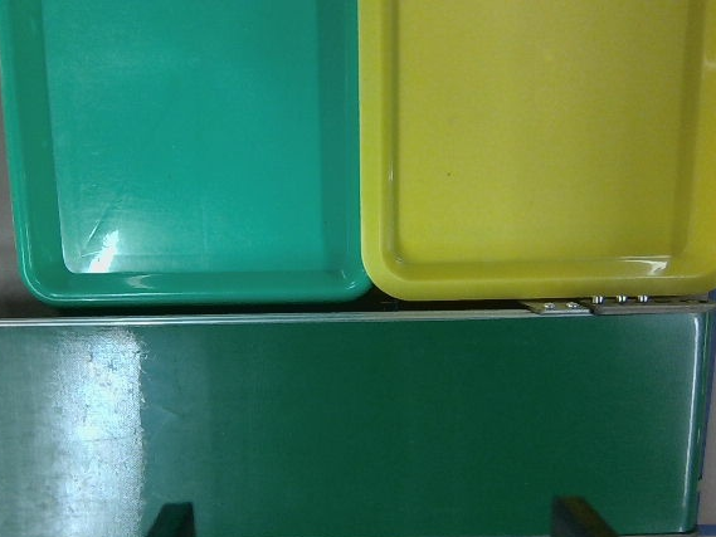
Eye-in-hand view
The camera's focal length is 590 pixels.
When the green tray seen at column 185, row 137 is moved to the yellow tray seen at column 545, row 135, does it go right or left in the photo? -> right
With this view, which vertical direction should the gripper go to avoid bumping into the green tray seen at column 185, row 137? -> down
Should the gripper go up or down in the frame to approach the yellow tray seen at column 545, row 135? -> up
